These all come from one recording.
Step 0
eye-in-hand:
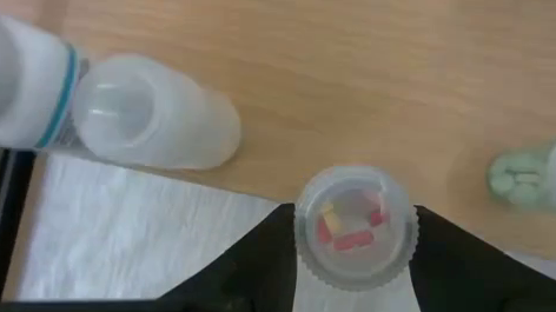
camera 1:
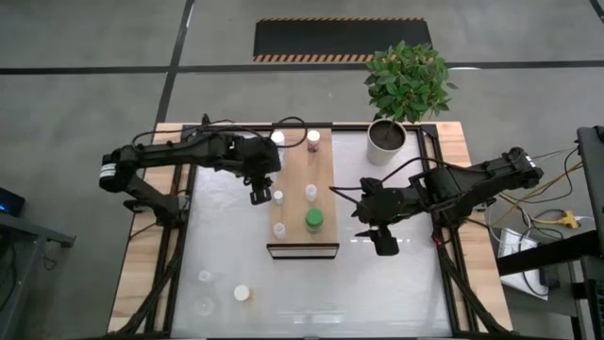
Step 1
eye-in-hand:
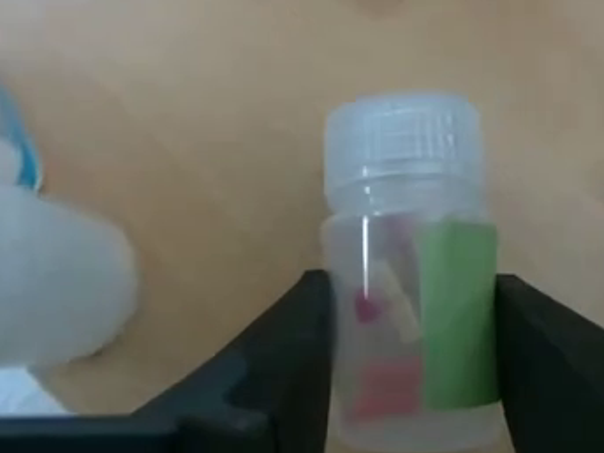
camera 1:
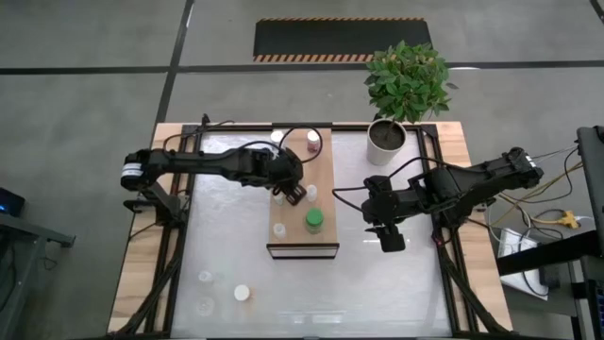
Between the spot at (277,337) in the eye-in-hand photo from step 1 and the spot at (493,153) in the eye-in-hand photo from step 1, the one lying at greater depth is the spot at (493,153) in the eye-in-hand photo from step 1.
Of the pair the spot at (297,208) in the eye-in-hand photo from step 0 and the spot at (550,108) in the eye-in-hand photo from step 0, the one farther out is the spot at (550,108) in the eye-in-hand photo from step 0.
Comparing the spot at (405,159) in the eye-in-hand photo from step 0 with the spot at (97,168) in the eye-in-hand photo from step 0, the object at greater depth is the spot at (97,168) in the eye-in-hand photo from step 0.
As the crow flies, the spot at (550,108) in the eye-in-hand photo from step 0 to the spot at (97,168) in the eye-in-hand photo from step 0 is 34.4 cm.
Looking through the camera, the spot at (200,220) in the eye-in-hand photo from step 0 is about 33.3 cm away.
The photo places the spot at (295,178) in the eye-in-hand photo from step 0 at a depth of 17.3 cm.
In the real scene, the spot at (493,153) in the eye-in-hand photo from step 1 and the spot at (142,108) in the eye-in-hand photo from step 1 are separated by 9.4 cm, point to point.
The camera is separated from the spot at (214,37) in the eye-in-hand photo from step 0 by 18.5 cm.
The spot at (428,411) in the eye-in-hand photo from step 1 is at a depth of 9.5 cm.
